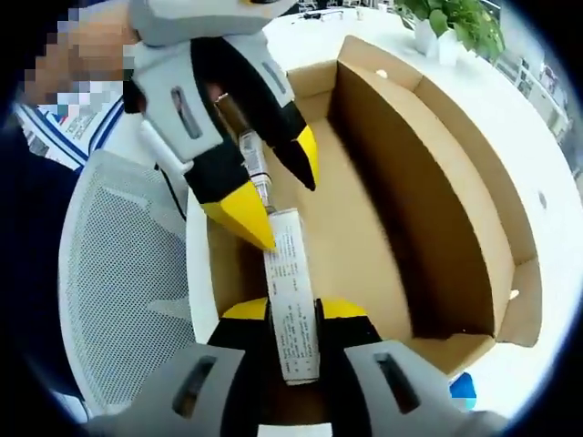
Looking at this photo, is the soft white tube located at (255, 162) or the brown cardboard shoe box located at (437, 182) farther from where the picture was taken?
the soft white tube

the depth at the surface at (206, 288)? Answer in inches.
about 7.6 inches

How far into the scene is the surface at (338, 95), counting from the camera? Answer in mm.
about 202 millimetres

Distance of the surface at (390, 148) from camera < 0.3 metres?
yes

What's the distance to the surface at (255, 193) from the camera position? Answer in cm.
about 9.2 centimetres

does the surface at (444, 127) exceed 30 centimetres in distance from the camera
no

